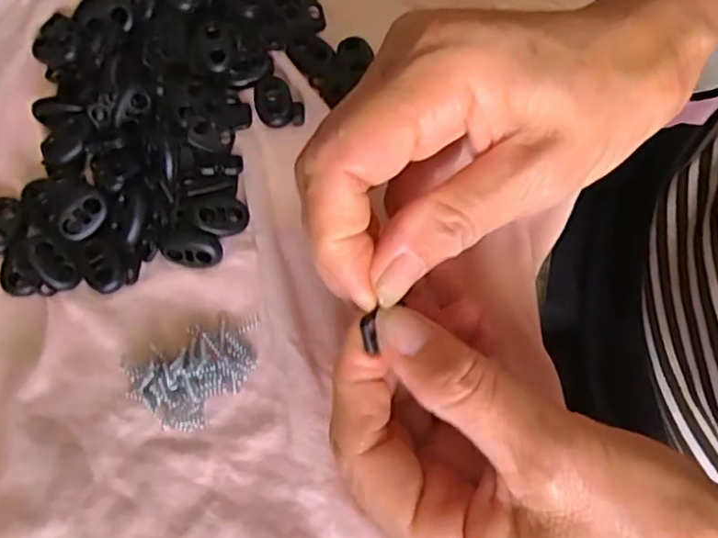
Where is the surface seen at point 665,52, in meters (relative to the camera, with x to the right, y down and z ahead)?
(0.088, -0.062, 0.170)

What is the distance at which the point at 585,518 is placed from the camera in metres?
0.156

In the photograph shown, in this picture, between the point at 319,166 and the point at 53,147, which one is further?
the point at 53,147

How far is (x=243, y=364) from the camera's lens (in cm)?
22.3

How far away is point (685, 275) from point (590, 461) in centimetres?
17.4

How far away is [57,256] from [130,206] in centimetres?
3.1

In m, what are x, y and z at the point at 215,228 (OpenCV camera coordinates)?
(-0.052, -0.015, 0.231)

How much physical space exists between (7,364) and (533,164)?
192 millimetres

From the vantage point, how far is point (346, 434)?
0.173m

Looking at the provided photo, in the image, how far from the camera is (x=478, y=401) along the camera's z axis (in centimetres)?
16.2

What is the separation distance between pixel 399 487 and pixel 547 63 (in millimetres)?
120

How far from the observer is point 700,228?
0.291 metres

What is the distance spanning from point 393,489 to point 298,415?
0.180ft

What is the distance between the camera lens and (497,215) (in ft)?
0.564

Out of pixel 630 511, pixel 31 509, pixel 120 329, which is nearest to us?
pixel 630 511

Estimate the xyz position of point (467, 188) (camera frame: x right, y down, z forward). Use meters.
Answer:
(0.030, -0.022, 0.169)

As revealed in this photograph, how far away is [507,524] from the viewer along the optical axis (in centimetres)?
16.1

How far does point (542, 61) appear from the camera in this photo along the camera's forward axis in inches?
6.20

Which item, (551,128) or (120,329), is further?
(120,329)

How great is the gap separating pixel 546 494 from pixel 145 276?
0.161m

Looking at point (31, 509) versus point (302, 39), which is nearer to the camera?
point (31, 509)

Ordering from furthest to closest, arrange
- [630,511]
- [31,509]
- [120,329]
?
[120,329] → [31,509] → [630,511]

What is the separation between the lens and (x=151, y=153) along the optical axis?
0.761 feet
